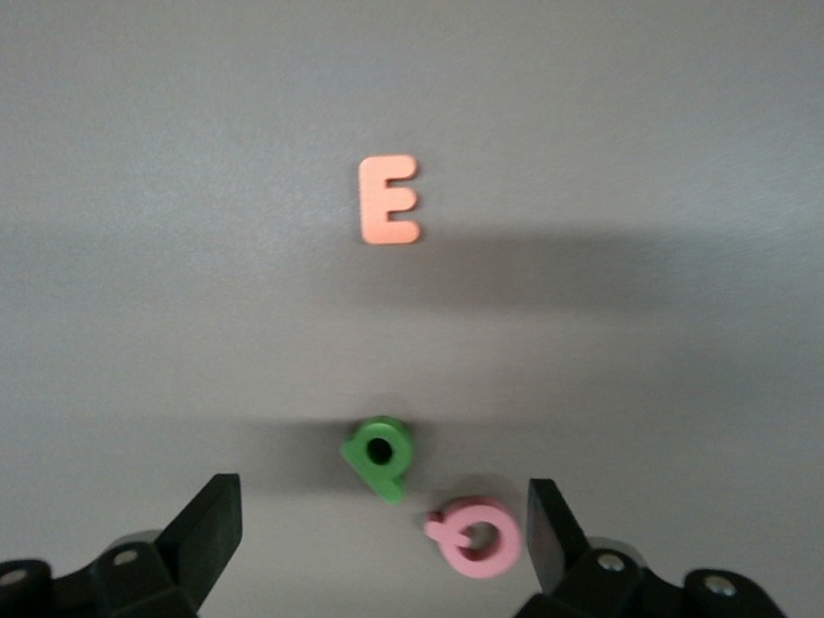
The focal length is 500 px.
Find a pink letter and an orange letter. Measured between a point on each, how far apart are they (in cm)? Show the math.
Pink letter: pixel (447, 528), depth ≈ 20.1 cm
Orange letter: pixel (381, 198), depth ≈ 18.3 cm
Gap in the image plane ≈ 13.1 cm
Depth gap = 20.1 - 18.3 = 1.8 cm
Total distance = √(gap in the image plane² + depth gap²) = √(13.1² + 1.8²) = 13.2 cm
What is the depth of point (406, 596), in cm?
21.4
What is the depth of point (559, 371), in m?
0.20
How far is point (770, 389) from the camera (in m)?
0.20
